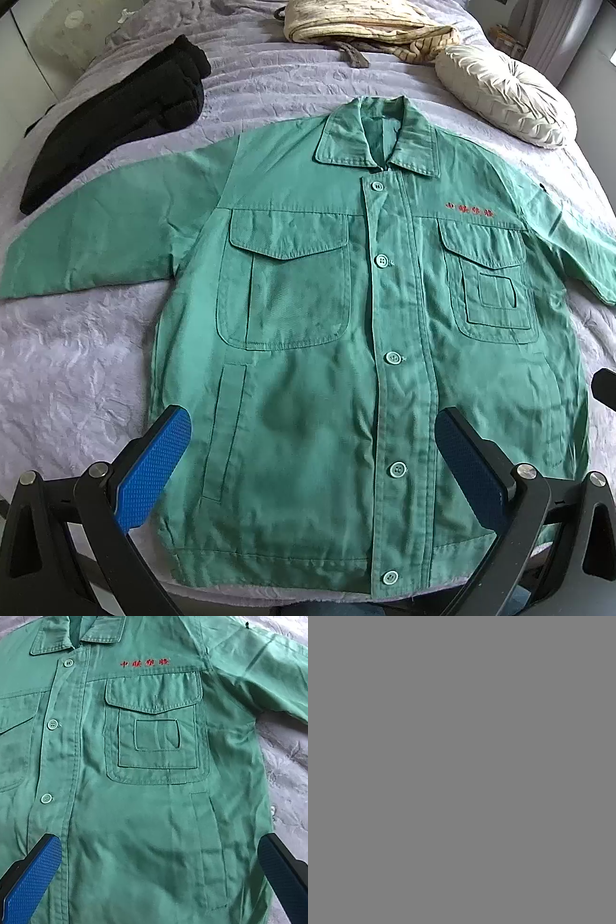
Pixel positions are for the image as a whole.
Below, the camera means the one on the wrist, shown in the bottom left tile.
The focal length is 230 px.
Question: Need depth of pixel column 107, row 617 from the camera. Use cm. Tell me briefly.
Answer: The z-distance from the camera to pixel column 107, row 617 is 32.7cm.

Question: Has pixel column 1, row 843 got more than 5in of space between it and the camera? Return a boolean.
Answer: true

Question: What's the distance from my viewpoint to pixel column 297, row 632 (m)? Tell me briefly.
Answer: The camera is separated from pixel column 297, row 632 by 0.323m.

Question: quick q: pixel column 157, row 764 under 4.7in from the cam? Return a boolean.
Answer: false

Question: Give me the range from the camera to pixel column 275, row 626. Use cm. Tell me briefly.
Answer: From the lens, pixel column 275, row 626 is about 32.7cm away.

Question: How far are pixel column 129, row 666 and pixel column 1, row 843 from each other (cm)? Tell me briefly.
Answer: distance from pixel column 129, row 666 to pixel column 1, row 843 is roughly 32.2cm

